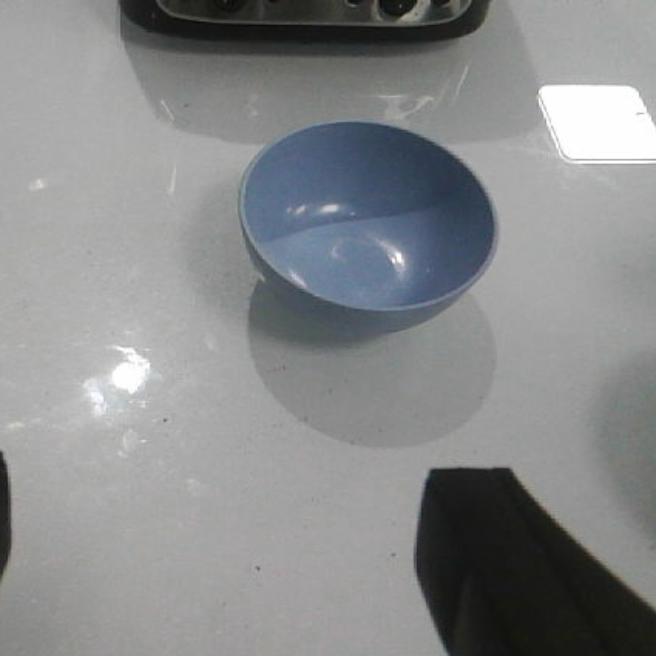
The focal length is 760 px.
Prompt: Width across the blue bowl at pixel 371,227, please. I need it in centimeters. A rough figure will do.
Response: 13

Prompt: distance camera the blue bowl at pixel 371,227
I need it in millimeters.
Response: 454

